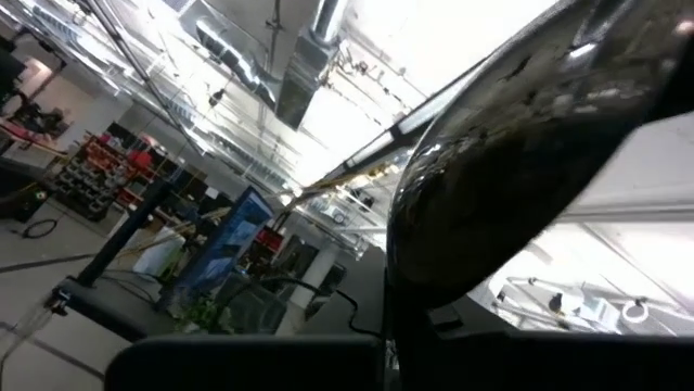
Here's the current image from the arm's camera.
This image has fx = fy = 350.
Could you estimate how much farther point 370,149 is from the camera than point 166,282? (in metres) Format: JSON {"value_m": 1.36}
Not the pixel distance, the real one: how far is point 284,185 from point 483,41? (in metres) Format: JSON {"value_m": 3.42}
Depth reading at point 341,142? (in metres) Format: JSON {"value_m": 4.22}
delta depth point 72,22 vs point 483,41? (in metres) Format: JSON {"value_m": 1.99}
Point 125,189 is how far from the camera? (in metres) Format: JSON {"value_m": 4.72}
What depth would a depth sensor at the camera report for point 284,185? (in metres) Format: JSON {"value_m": 4.96}
